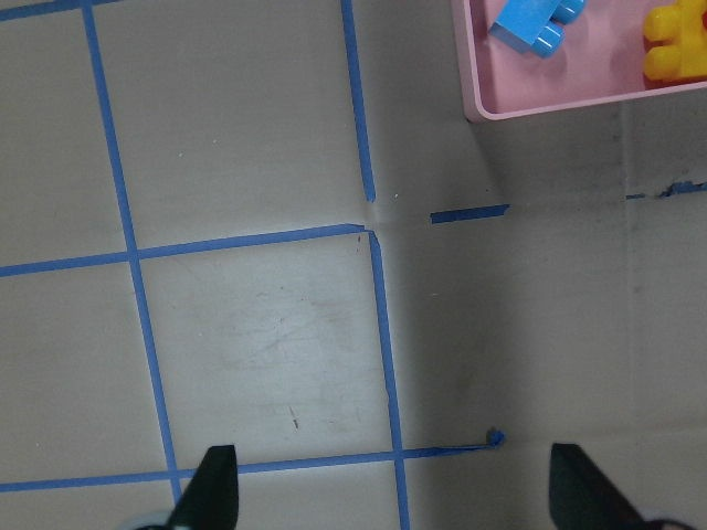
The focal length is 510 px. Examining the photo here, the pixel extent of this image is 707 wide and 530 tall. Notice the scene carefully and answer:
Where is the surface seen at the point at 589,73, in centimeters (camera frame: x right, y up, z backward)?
(20.9, 17.4, -45.9)

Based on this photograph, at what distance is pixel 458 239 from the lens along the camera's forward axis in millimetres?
491

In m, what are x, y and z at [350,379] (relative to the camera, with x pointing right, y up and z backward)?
(-0.006, -0.114, -0.519)

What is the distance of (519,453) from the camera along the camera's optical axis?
523mm

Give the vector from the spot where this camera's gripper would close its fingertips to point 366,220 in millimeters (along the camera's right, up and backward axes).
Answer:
(-3, 103, -332)

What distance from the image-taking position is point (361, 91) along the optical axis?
47.3cm

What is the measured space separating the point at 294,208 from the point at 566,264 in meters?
0.27

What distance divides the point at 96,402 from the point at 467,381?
0.39 metres

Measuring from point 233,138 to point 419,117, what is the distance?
176mm

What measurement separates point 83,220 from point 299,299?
228 millimetres

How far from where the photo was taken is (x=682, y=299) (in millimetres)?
489

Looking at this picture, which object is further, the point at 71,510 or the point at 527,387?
the point at 71,510

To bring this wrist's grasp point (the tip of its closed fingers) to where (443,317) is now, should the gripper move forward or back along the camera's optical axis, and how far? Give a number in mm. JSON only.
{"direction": "forward", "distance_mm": 344}

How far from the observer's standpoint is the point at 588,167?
47.4 cm

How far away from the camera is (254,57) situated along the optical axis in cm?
47.2

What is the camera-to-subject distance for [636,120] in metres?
0.47

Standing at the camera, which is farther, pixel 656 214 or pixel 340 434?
pixel 340 434

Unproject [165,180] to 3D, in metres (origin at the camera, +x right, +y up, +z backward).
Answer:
(-0.185, 0.084, -0.495)

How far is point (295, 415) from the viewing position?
529mm

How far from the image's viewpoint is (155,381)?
530mm

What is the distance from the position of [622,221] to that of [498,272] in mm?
123

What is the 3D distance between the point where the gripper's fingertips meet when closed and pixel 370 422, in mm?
379

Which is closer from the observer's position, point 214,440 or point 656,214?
point 656,214

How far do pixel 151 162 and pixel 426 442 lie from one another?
0.39 meters

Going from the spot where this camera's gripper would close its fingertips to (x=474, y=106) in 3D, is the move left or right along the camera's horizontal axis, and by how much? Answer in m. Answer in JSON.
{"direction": "right", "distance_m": 0.081}
